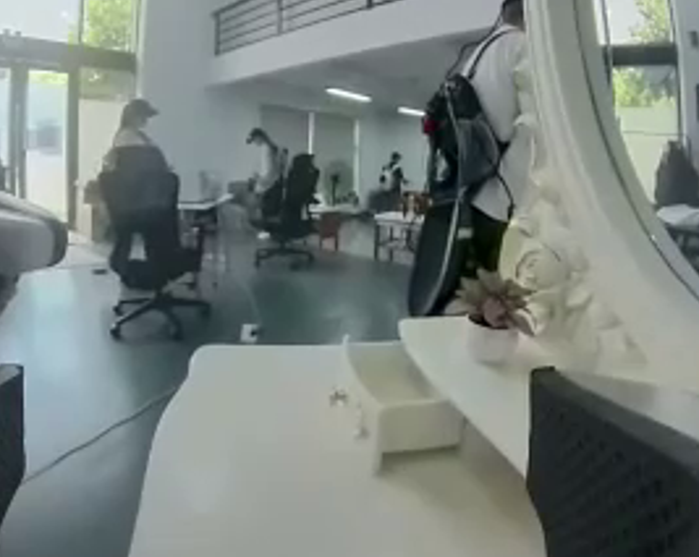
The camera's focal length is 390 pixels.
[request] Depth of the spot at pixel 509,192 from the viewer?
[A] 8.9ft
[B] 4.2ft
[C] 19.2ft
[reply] [B]
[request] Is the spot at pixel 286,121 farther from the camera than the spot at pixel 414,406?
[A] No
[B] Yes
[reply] [B]
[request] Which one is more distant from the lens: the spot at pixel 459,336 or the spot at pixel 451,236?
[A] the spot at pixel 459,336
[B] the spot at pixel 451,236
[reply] [B]
